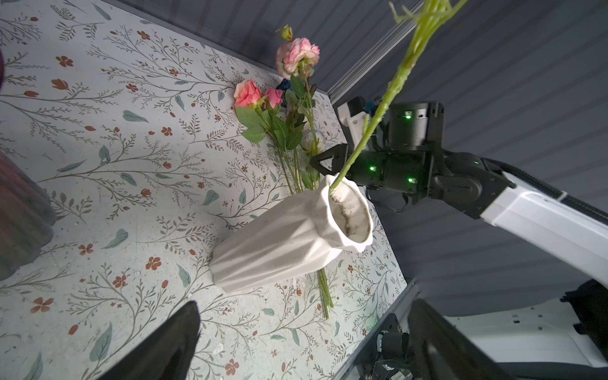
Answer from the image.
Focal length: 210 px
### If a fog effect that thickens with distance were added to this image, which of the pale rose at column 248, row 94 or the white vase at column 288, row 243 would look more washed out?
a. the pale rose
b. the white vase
a. the pale rose

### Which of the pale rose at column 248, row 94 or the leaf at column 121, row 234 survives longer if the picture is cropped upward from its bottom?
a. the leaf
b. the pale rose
b. the pale rose

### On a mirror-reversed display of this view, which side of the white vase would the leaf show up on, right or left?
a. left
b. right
b. right

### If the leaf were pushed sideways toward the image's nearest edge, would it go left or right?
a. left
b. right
a. left

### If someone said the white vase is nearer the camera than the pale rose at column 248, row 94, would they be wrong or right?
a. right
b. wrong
a. right

